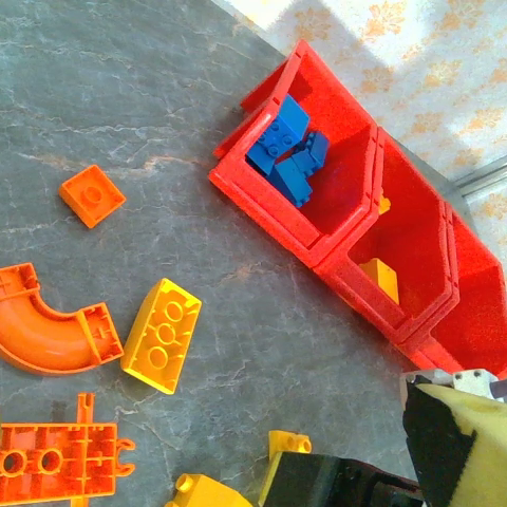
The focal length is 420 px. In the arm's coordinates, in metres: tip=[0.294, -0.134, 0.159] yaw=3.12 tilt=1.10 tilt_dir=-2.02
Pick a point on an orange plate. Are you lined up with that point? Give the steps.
Orange plate: pixel (56, 463)
Spot straight below the gripper: (22, 443)
Error right in the image ≈ 0.015 m
Error up in the image ≈ -0.008 m
Image right, in the arm's axes = (cos(yaw), sin(yaw)) = (cos(3.12), sin(3.12)) = (-1.000, 0.022)
Image up, in the arm's axes = (-sin(yaw), cos(yaw)) = (-0.022, -1.000)
Move = error right × image right + error up × image up = 0.015 × (-1.000, 0.022) + (-0.008) × (-0.022, -1.000) = (-0.015, 0.008) m
Target = tip + move = (0.294, -0.134) + (-0.015, 0.008) = (0.279, -0.126) m
Distance to move = √((-0.015)² + 0.008²) = 0.017 m
Lined up (within 0.02 m)? 0.017 < 0.02, so yes
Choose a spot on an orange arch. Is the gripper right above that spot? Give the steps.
Orange arch: pixel (35, 327)
Spot straight below the gripper: (22, 443)
Error right in the image ≈ -0.002 m
Error up in the image ≈ 0.055 m
Image right, in the arm's axes = (cos(yaw), sin(yaw)) = (cos(3.12), sin(3.12)) = (-1.000, 0.022)
Image up, in the arm's axes = (-sin(yaw), cos(yaw)) = (-0.022, -1.000)
Move = error right × image right + error up × image up = -0.002 × (-1.000, 0.022) + 0.055 × (-0.022, -1.000) = (0.001, -0.055) m
Target = tip + move = (0.294, -0.134) + (0.001, -0.055) = (0.295, -0.189) m
Distance to move = √(0.001² + (-0.055)²) = 0.055 m
Lined up (within 0.02 m)? 0.055 ≥ 0.02, so no
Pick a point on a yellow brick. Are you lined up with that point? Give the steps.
Yellow brick: pixel (163, 335)
Spot straight below the gripper: (22, 443)
Error right in the image ≈ 0.073 m
Error up in the image ≈ 0.063 m
Image right, in the arm's axes = (cos(yaw), sin(yaw)) = (cos(3.12), sin(3.12)) = (-1.000, 0.022)
Image up, in the arm's axes = (-sin(yaw), cos(yaw)) = (-0.022, -1.000)
Move = error right × image right + error up × image up = 0.073 × (-1.000, 0.022) + 0.063 × (-0.022, -1.000) = (-0.074, -0.061) m
Target = tip + move = (0.294, -0.134) + (-0.074, -0.061) = (0.220, -0.195) m
Distance to move = √((-0.074)² + (-0.061)²) = 0.096 m
Lined up (within 0.02 m)? 0.096 ≥ 0.02, so no
